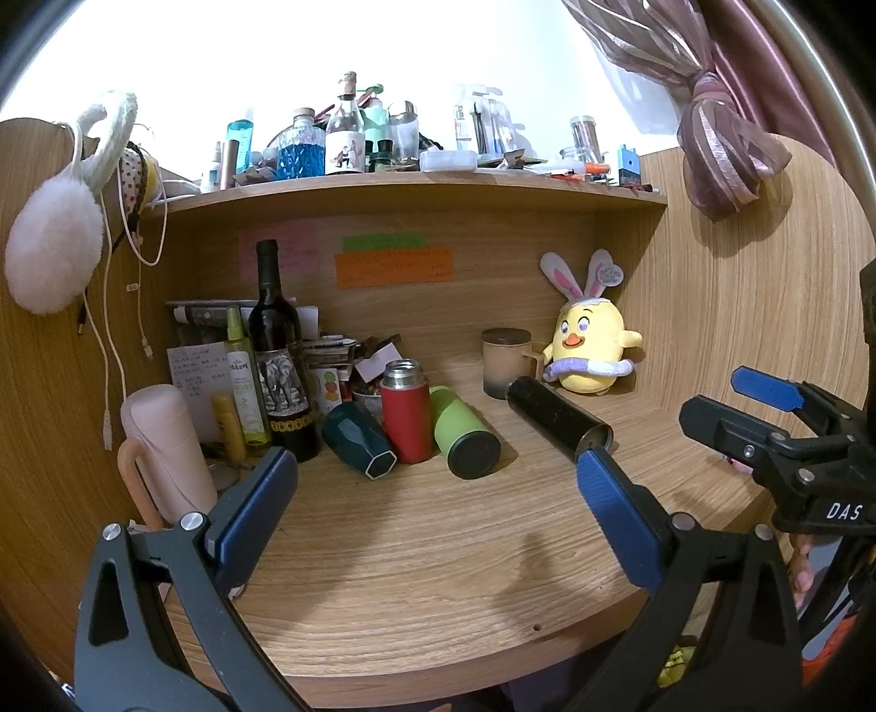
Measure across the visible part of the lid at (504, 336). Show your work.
Actual span ≈ 8.8 cm
Edges: (481, 336), (530, 336)
Span in pixels = 530 − 481 = 49 px
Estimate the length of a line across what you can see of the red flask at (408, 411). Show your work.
Actual span ≈ 5.9 cm
Edges: (383, 414), (430, 409)
Span in pixels = √((430 − 383)² + (414 − 409)²) = 47 px
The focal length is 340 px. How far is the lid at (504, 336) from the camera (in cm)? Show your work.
Distance from the camera = focal length × actual span ÷ span in pixels = 340 × 8.8 ÷ 49 = 61.1 cm
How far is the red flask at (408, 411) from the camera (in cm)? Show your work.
Distance from the camera = focal length × actual span ÷ span in pixels = 340 × 5.9 ÷ 47 = 42.7 cm
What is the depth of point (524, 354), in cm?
56.2
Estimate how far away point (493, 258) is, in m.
0.607
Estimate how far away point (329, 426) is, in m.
0.402
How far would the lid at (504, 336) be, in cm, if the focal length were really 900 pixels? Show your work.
Distance from the camera = focal length × actual span ÷ span in pixels = 900 × 8.8 ÷ 49 = 161.6 cm
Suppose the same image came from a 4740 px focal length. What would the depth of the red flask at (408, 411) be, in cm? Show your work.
Distance from the camera = focal length × actual span ÷ span in pixels = 4740 × 5.9 ÷ 47 = 595.0 cm
